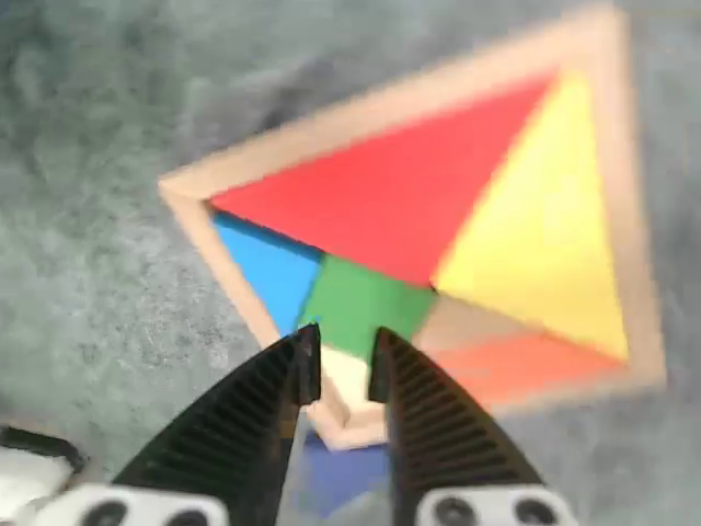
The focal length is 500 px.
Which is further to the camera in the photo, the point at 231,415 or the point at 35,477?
the point at 35,477

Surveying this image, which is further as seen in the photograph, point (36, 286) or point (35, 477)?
point (35, 477)

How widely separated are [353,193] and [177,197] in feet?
0.17

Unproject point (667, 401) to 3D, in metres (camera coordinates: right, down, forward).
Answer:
(0.118, 0.053, 0.182)

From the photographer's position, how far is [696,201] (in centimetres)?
14.3

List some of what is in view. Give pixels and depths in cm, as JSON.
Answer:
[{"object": "blue triangle", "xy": [267, 273], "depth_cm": 15.9}, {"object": "red triangle", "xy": [383, 202], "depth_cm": 14.0}, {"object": "yellow triangle", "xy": [542, 235], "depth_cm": 14.3}, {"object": "green square", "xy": [355, 306], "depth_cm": 15.8}]

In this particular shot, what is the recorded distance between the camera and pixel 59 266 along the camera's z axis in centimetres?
17.4

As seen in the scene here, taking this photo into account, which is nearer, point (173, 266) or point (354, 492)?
point (173, 266)

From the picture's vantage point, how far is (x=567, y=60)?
0.12 metres

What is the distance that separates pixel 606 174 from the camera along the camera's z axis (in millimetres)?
134

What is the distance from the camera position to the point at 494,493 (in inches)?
2.90

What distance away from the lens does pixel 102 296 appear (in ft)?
0.59

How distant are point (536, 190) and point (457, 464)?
0.272 ft

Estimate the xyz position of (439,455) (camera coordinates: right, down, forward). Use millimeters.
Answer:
(16, 34, 86)

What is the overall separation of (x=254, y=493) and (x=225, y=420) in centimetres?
1.6

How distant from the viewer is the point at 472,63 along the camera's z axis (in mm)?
122

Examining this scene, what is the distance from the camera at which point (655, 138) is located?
0.14 meters

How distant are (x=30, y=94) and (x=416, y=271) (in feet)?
0.41
